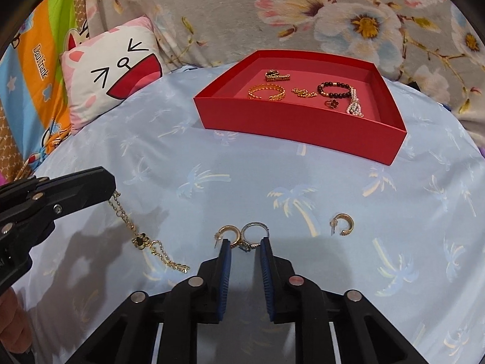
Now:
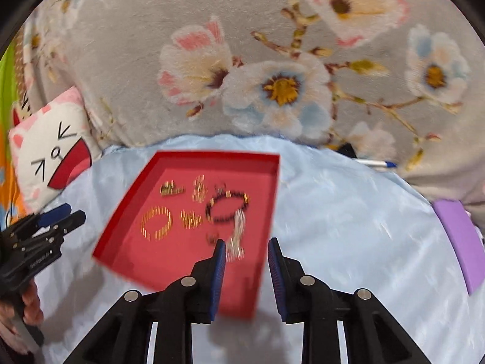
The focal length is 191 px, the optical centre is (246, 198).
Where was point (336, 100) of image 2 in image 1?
[405, 43]
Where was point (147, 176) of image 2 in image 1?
[250, 64]
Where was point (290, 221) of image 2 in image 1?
hidden
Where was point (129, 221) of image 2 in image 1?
[232, 91]
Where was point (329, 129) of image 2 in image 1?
[400, 66]
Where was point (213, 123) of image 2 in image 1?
[303, 45]
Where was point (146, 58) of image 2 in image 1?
out of view
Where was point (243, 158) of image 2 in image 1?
[344, 62]
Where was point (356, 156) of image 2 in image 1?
[421, 93]
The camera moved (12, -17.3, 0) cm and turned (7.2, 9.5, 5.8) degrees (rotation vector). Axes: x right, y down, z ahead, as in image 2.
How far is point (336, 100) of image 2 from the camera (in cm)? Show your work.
Same point in image 1: (405, 43)
Lens distortion: too large to triangulate
Depth ≈ 29.0 cm
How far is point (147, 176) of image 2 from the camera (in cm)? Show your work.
Same point in image 1: (250, 64)
Lens distortion: too large to triangulate
Depth ≈ 32.5 cm
